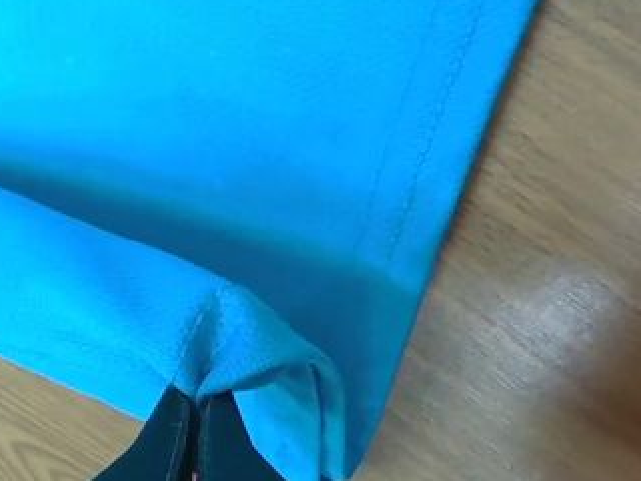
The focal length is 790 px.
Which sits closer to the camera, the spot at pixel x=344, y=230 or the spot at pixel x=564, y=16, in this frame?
Pretty sure it's the spot at pixel x=564, y=16.
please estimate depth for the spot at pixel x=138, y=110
Around 18.7 centimeters.
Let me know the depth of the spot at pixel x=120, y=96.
The camera is 18.7 centimeters from the spot at pixel x=120, y=96.
